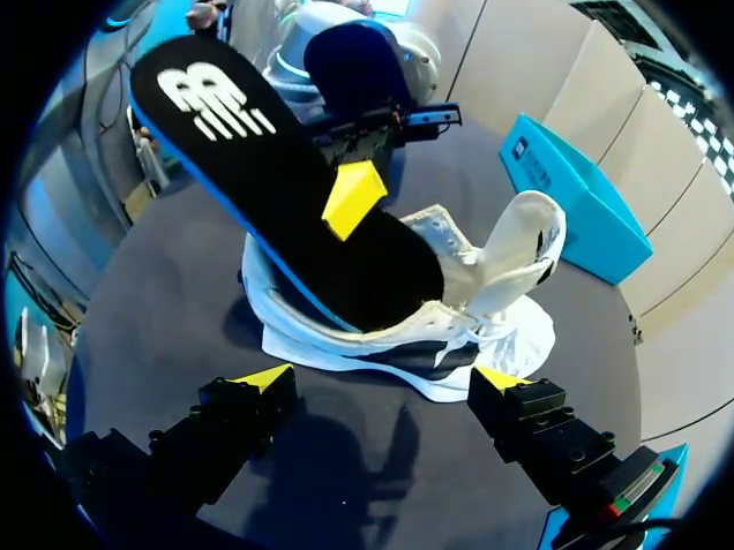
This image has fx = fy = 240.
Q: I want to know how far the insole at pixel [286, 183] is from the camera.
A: 0.095 m
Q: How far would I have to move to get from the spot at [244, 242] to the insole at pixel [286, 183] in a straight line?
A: 0.193 m
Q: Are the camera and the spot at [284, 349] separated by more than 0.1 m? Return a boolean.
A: True
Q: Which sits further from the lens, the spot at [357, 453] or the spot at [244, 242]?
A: The spot at [244, 242]
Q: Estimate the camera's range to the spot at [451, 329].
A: 0.131 m
